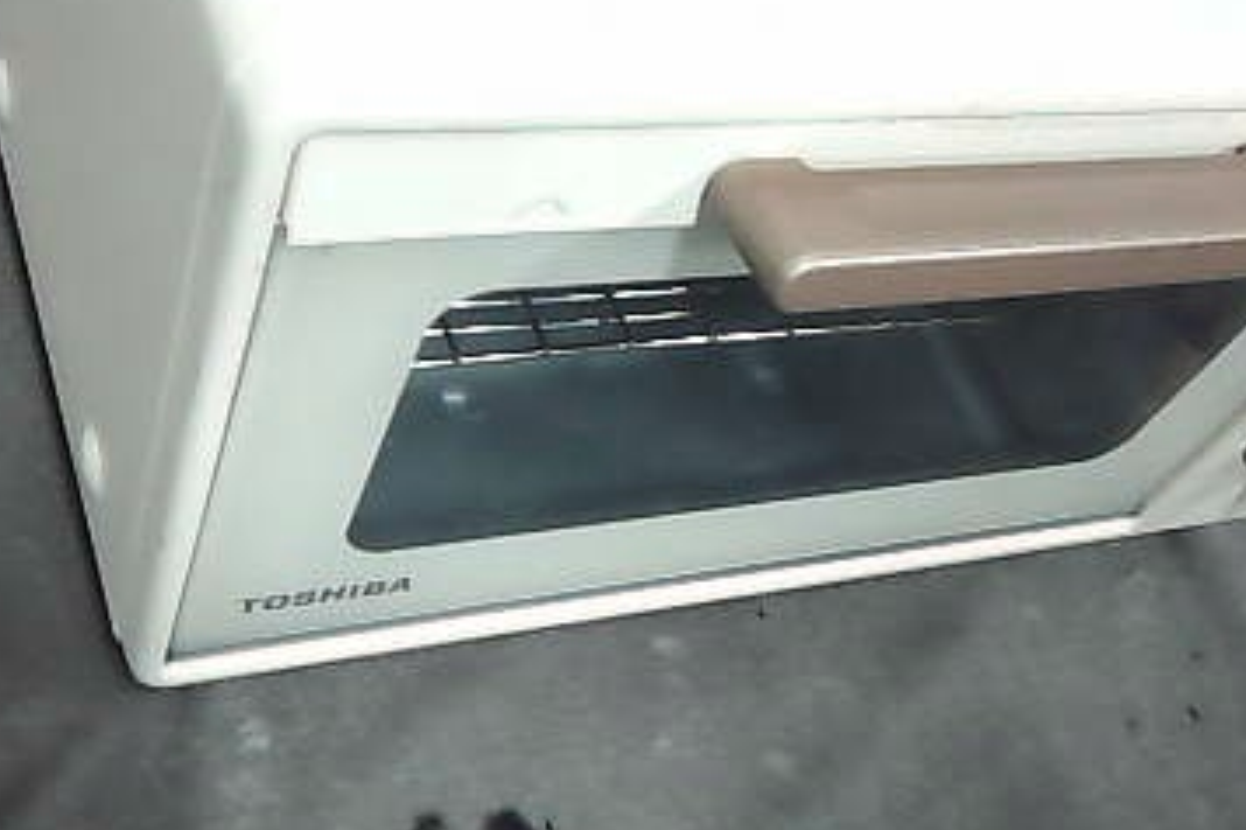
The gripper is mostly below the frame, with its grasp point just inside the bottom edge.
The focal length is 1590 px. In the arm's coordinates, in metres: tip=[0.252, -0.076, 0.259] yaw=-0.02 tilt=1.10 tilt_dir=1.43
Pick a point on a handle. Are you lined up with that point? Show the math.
Handle: at (1083, 225)
Going straight down, the gripper lands: below the image
Error right in the image ~ 0.118 m
Error up in the image ~ 0.150 m
Image right, in the arm's axes = (cos(yaw), sin(yaw)) = (cos(-0.02), sin(-0.02)) = (1.000, -0.020)
Image up, in the arm's axes = (-sin(yaw), cos(yaw)) = (0.020, 1.000)
Move = error right * image right + error up * image up = 0.118 * (1.000, -0.020) + 0.150 * (0.020, 1.000) = (0.121, 0.148) m
Goal = tip + move = (0.252, -0.076) + (0.121, 0.148) = (0.373, 0.072) m
Distance to move = sqrt(0.121**2 + 0.148**2) = 0.191 m
Lined up (within 0.02 m)? 0.191 >= 0.02, so no
